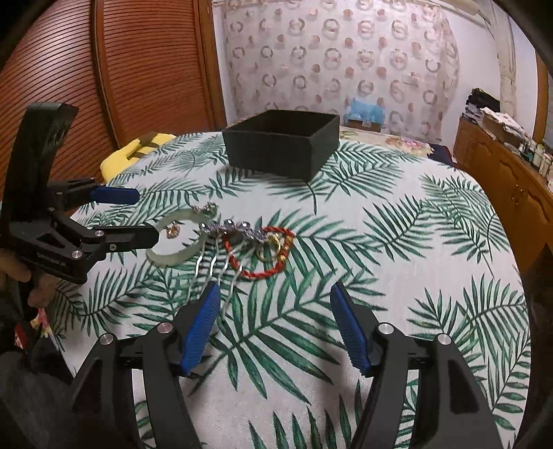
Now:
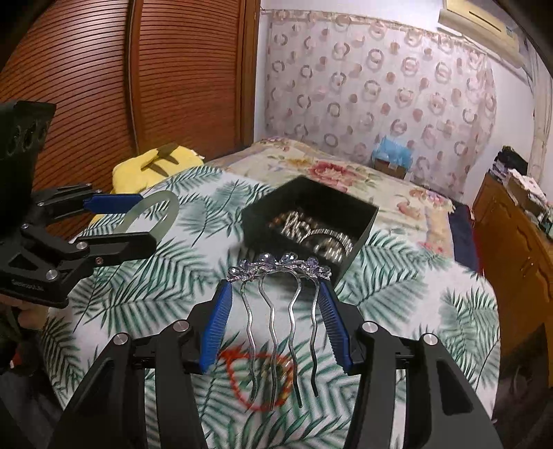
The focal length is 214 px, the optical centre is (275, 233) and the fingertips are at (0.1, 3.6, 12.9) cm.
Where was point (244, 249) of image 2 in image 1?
[230, 168]
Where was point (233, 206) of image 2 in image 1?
[216, 148]
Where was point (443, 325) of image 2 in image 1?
[430, 196]
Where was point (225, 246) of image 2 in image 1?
[214, 170]
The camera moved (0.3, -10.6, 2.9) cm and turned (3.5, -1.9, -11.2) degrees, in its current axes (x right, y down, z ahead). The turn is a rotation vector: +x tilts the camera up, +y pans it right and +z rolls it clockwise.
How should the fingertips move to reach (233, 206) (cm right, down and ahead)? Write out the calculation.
Same point in image 1: (216, 148)
Lens distortion: too large to triangulate
Depth ≈ 34.5 cm
Right of the camera ≈ -6.9 cm
Down from the camera ≈ -4.5 cm
Offset = (right, down, depth) − fingertips = (-6.9, -4.5, 34.5) − (0.1, 3.6, 12.9) = (-7.0, -8.1, 21.6) cm
If I closed now, would that point be between the fingertips? no
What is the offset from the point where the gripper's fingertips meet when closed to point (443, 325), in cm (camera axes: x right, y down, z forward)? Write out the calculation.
Same point in image 1: (430, 196)
Lens distortion: too large to triangulate
Depth ≈ 17.9 cm
Right of the camera ≈ 20.4 cm
Down from the camera ≈ 11.1 cm
Offset = (right, down, depth) − fingertips = (20.4, 11.1, 17.9) − (0.1, 3.6, 12.9) = (20.3, 7.5, 5.0) cm
If I closed now, would that point be between the fingertips? no
